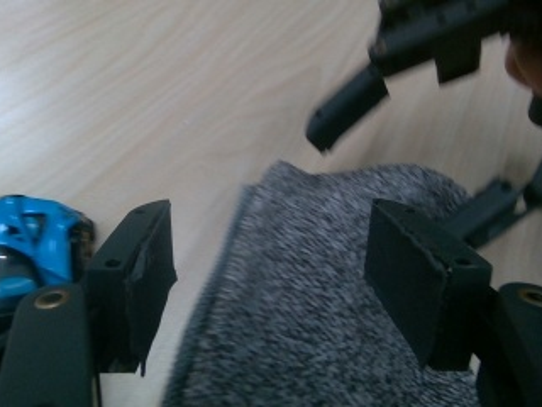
> How far into the scene is the cloth located at (315, 297), counting from the camera (m)?
0.143 metres
> How far into the scene is the spot at (381, 280), counting from the camera (m)?
0.087 metres
> How far into the scene is the spot at (324, 214), counting from the camera (m)?
0.179 metres
